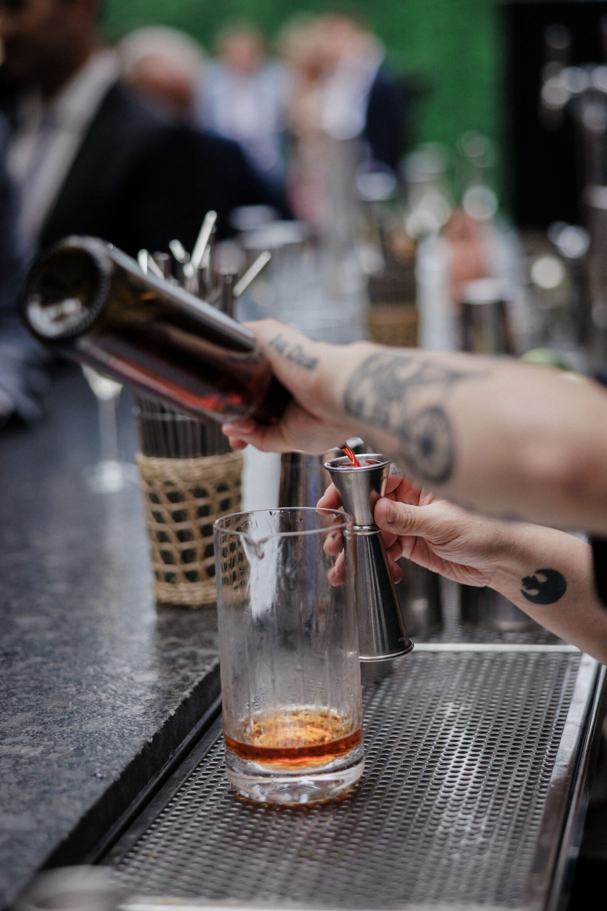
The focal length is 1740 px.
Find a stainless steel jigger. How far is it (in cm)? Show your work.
Location: (370, 559)
Edges: (345, 456), (385, 658)
Apparent span = sqrt((385 - 345)^2 + (658 - 456)^2) = 206 px
Actual span: about 14.0 cm
Distance = focal length * actual span / apparent span = 1740 * 14.0 / 206 = 118.3 cm
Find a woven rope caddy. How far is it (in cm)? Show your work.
Location: (187, 521)
Edges: (178, 603), (193, 459)
Apparent span = sqrt((193 - 178)^2 + (603 - 459)^2) = 145 px
Actual span: about 11.5 cm
Distance = focal length * actual span / apparent span = 1740 * 11.5 / 145 = 138.0 cm
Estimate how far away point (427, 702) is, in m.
1.273
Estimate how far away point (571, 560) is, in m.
1.219
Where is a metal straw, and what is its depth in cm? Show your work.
Location: (203, 238)
Edges: (194, 267), (212, 211)
Apparent span = sqrt((212 - 194)^2 + (267 - 211)^2) = 59 px
Actual span: about 4.7 cm
Distance = focal length * actual span / apparent span = 1740 * 4.7 / 59 = 138.6 cm
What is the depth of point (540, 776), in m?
1.153
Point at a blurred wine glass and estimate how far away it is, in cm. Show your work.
Location: (108, 437)
Edges: (100, 373), (111, 493)
Apparent span = sqrt((111 - 100)^2 + (493 - 373)^2) = 121 px
Actual span: about 13.0 cm
Distance = focal length * actual span / apparent span = 1740 * 13.0 / 121 = 186.9 cm
